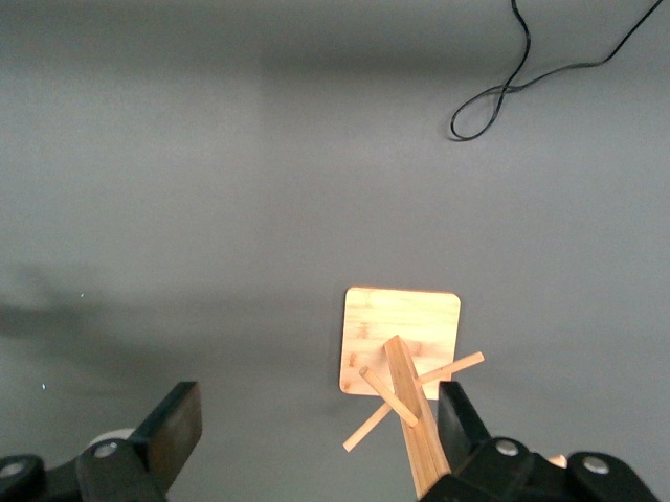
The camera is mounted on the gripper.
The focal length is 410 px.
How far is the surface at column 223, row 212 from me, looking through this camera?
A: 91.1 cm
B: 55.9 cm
B
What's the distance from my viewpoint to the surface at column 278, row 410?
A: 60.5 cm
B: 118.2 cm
A
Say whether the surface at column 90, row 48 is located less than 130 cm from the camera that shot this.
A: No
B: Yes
B
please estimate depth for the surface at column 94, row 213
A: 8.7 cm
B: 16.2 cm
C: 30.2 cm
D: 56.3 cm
D
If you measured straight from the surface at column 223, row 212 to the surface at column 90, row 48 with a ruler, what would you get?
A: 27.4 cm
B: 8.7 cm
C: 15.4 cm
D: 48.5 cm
A
